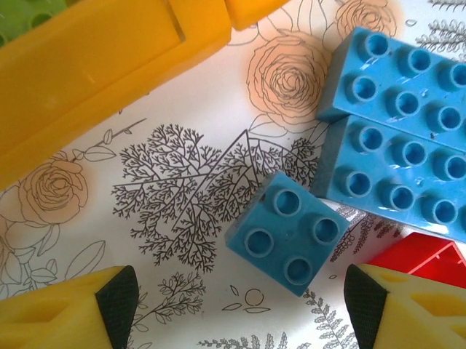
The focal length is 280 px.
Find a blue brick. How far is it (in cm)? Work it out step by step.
Pixel: (387, 172)
Endpoints: (387, 217), (412, 135)
Apparent size = √((412 − 387)² + (217 − 135)²) = 86 px
Actual size ≈ 3.1 cm
Distance = focal length × actual size ÷ apparent size = 280 × 3.1 ÷ 86 = 10.1 cm
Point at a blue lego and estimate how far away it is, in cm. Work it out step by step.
Pixel: (287, 232)
Endpoints: (260, 269), (312, 195)
Apparent size = √((312 − 260)² + (269 − 195)²) = 90 px
Actual size ≈ 3.1 cm
Distance = focal length × actual size ÷ apparent size = 280 × 3.1 ÷ 90 = 9.6 cm
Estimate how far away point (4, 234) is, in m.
0.108
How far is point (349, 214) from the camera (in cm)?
11.8
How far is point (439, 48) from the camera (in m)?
0.123
